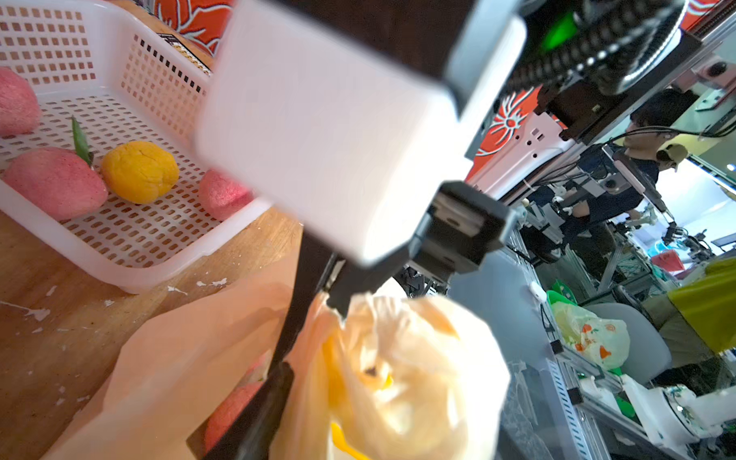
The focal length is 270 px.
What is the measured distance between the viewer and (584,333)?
3.131 ft

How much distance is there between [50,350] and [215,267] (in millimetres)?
144

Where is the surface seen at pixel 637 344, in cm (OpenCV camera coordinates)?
(94.7, 37.7, 97.6)

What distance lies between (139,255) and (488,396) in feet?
1.210

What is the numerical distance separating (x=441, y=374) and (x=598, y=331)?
1.222 metres

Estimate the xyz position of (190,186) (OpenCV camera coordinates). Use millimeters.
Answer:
(-252, -59, 386)

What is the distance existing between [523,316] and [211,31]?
1033 mm

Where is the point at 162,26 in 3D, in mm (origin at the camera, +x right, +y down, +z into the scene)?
(-446, -413, 577)

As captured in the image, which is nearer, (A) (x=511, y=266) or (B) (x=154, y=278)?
(B) (x=154, y=278)

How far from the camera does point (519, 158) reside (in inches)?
18.19

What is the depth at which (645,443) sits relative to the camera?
2.186 ft

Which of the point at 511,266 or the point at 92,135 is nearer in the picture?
the point at 92,135

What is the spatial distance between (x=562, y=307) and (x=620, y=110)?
0.926 meters

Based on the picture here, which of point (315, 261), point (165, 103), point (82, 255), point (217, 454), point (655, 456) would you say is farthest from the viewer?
point (655, 456)

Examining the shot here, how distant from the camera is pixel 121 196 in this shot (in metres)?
0.310

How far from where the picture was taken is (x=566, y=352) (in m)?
0.696

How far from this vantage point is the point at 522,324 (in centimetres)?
68.9

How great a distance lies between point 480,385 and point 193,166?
0.467 m

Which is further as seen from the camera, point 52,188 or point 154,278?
point 52,188

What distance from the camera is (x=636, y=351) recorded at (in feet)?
3.185

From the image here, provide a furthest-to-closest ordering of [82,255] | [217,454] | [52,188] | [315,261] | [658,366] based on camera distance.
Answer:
[658,366] → [52,188] → [82,255] → [315,261] → [217,454]

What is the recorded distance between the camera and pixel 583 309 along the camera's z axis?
40.19 inches

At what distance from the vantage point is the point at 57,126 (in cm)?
33.1
